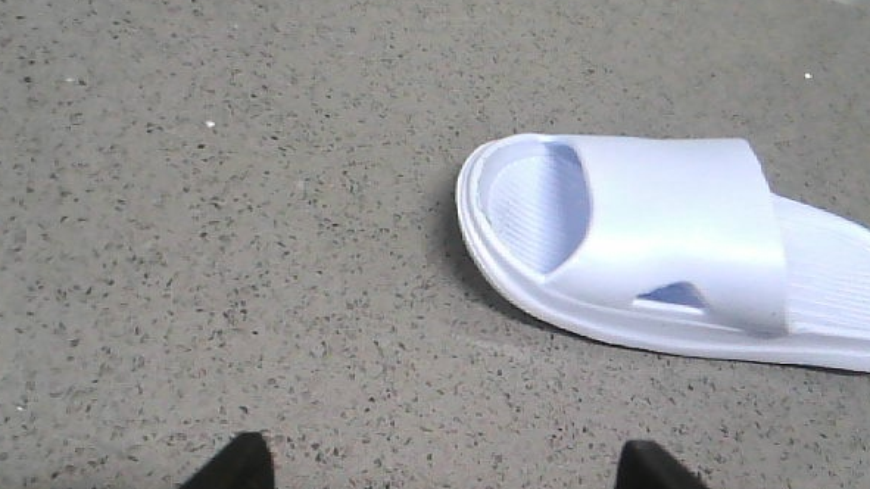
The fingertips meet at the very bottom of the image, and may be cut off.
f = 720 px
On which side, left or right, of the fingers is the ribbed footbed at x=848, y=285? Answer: right
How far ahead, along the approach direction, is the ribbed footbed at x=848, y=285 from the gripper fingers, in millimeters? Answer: 212 mm
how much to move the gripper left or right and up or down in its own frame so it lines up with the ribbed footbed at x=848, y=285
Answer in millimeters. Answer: right: 184 mm, then down: 47 mm
